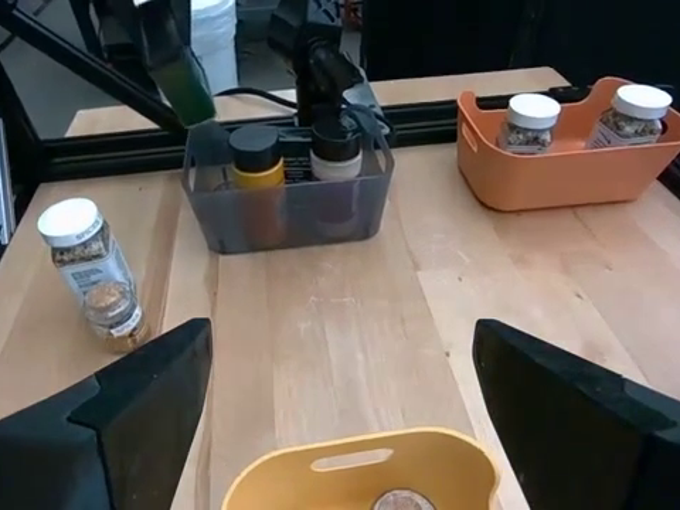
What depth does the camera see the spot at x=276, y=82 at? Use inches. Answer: Approximately 89.4 inches.
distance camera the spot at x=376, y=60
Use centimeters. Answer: Somewhere near 148.3 centimeters.
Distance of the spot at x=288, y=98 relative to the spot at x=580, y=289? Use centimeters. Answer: Approximately 46.7 centimeters.
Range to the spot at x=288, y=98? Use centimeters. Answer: Roughly 68.0 centimeters from the viewpoint.
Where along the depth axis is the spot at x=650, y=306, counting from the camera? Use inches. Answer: Close to 16.3 inches.
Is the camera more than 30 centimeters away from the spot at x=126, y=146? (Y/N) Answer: Y
